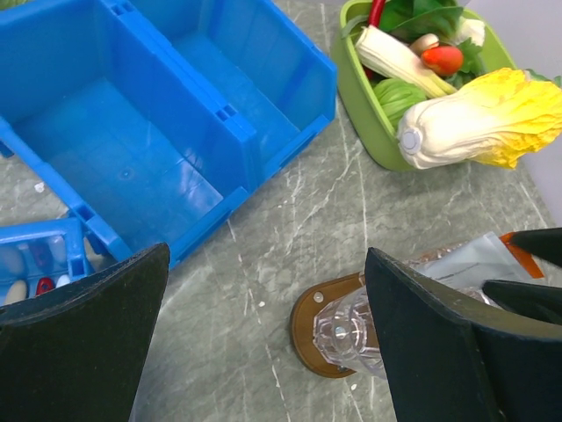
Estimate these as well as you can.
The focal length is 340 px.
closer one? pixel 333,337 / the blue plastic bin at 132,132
Looking at pixel 333,337 and the blue plastic bin at 132,132, what sits nearer the lens is pixel 333,337.

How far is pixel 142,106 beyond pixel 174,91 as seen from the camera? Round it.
Relative to pixel 174,91, pixel 142,106 is further back by 6cm.

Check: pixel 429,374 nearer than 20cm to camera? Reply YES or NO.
YES

